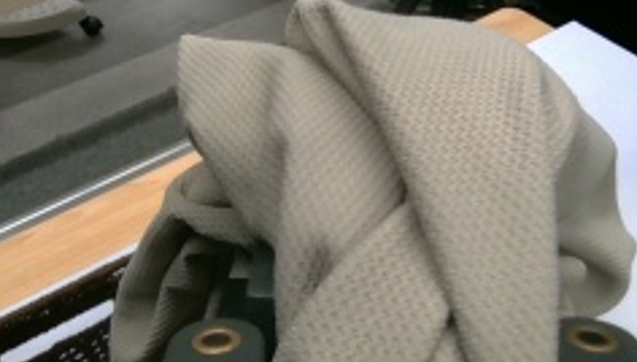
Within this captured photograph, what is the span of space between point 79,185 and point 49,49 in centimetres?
60.0

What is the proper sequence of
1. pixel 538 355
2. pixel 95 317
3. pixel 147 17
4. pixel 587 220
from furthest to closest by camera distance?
1. pixel 147 17
2. pixel 95 317
3. pixel 587 220
4. pixel 538 355

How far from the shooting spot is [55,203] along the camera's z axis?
137.6 cm

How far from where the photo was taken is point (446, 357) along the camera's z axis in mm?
70

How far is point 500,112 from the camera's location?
3.14 inches

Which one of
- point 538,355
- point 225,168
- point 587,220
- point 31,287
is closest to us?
point 538,355

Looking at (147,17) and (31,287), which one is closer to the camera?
(31,287)

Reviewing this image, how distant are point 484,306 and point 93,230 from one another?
1.836 ft

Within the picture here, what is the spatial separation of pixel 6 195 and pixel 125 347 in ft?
4.677

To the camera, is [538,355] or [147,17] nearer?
[538,355]

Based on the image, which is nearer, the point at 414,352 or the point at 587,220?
the point at 414,352

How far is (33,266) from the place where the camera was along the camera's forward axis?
54.5 cm

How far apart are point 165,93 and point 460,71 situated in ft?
5.402

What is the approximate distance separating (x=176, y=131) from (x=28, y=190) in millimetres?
393

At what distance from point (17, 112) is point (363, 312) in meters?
1.741

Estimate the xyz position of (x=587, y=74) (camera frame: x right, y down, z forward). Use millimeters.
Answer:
(332, -131, 734)

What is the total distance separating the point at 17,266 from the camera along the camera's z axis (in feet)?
1.789

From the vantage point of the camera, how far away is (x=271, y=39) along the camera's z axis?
1.844 m

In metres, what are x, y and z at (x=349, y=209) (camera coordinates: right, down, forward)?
(0.004, 0.004, 0.079)

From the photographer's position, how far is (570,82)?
72.2 centimetres

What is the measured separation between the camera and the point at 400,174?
79 millimetres

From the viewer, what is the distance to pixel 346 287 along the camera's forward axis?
0.073m

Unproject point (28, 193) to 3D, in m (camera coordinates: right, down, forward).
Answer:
(-0.704, 0.030, 1.408)
